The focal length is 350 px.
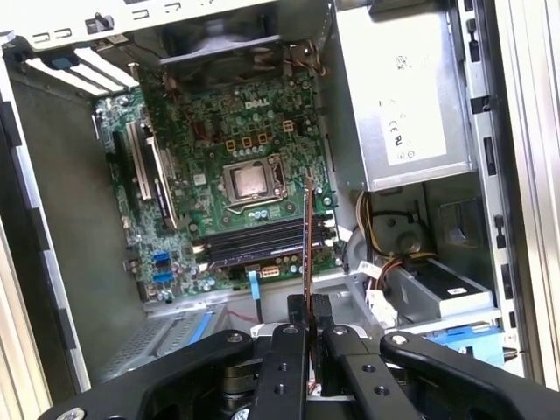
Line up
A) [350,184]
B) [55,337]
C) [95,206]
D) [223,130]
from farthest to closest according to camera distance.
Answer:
[223,130] → [95,206] → [350,184] → [55,337]

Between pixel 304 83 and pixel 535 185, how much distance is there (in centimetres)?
24.4

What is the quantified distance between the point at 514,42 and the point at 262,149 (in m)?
0.240

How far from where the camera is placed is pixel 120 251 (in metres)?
0.387

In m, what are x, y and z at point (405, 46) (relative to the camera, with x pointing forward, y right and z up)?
(0.242, 0.088, 0.118)

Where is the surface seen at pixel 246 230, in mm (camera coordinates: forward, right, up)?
(396, -39, -19)

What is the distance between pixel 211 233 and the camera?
1.315ft

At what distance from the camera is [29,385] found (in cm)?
25.2

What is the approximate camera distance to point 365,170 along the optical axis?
0.252m

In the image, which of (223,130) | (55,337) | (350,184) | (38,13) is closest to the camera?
(38,13)

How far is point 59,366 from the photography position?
25.5 cm

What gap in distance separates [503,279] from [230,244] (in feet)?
0.869

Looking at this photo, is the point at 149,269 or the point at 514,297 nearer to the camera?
the point at 514,297

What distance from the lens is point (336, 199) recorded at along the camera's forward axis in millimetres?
405

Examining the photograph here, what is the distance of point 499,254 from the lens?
0.812ft

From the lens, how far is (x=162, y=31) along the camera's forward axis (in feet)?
0.798

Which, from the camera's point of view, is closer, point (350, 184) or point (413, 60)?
point (413, 60)

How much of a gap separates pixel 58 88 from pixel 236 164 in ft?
0.615

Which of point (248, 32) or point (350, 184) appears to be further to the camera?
point (350, 184)

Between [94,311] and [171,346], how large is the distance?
0.258 feet

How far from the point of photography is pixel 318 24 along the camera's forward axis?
28.4cm

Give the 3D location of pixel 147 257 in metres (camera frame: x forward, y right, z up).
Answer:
(0.406, -0.157, -0.052)

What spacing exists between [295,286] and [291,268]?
0.024 meters
